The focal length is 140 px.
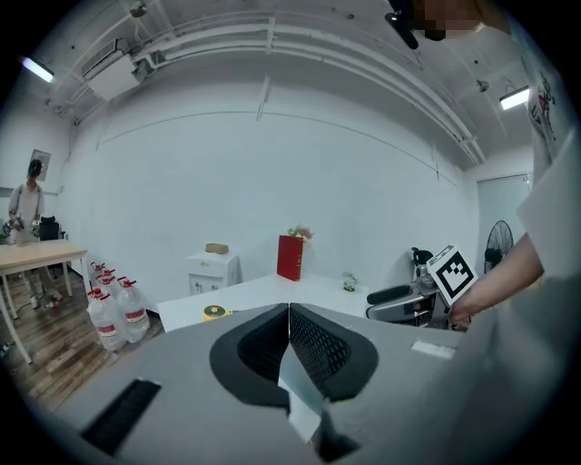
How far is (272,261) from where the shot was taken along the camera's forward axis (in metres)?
1.132

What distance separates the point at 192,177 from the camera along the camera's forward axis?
1023 mm

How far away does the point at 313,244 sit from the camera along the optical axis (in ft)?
3.827

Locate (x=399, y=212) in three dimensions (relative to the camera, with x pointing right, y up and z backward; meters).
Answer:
(1.199, 0.211, -1.269)

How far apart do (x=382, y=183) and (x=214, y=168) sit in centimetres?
162.6

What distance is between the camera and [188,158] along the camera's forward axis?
39.63 inches

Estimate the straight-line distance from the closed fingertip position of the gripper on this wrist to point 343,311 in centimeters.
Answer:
53.4

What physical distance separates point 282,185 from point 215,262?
781 mm

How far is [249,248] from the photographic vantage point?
110.6 centimetres

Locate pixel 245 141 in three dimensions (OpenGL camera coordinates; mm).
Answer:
(-401, 804, -1063)

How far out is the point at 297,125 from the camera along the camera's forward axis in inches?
43.66

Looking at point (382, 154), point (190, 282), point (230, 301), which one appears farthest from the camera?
point (382, 154)

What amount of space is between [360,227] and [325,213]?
1.250 feet

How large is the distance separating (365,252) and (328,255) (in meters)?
0.395

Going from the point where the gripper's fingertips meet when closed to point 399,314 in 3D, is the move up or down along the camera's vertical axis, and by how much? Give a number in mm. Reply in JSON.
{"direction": "down", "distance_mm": 74}

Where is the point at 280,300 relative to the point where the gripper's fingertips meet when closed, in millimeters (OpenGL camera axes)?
(-56, -261, -475)

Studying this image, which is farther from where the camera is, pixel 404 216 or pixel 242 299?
pixel 404 216

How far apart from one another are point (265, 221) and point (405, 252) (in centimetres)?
157.3

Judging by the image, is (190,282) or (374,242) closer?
(190,282)

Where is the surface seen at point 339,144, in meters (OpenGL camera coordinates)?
(0.478, 0.840, -1.162)

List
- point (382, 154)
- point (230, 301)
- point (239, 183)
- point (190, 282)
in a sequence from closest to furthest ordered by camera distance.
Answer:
1. point (230, 301)
2. point (190, 282)
3. point (239, 183)
4. point (382, 154)

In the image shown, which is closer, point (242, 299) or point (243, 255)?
point (242, 299)

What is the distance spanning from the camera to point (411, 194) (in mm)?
1290

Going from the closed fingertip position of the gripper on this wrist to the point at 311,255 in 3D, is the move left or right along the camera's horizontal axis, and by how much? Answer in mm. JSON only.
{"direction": "right", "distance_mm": 175}

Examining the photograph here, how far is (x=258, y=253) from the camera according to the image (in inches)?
43.96

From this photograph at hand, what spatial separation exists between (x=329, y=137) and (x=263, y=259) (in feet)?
4.238

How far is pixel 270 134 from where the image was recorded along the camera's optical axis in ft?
3.561
